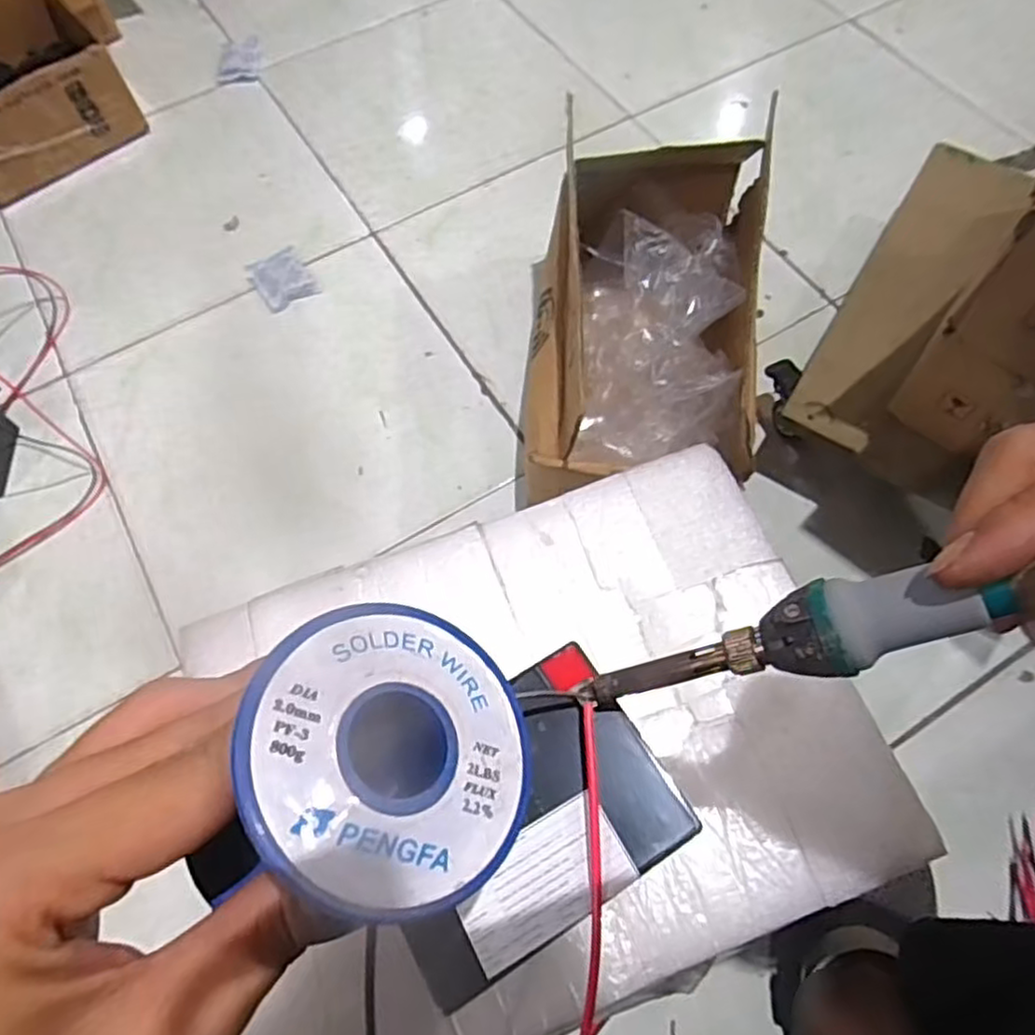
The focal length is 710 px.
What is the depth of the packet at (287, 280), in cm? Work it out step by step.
Edge pixels: (255, 292), (307, 266)
Physical span ≈ 7.0 cm
Span in pixels = sqrt((307 - 255)^2 + (292 - 266)^2) = 58 px
Distance from the camera = focal length * physical span / span in pixels = 710 * 7.0 / 58 = 85.7 cm
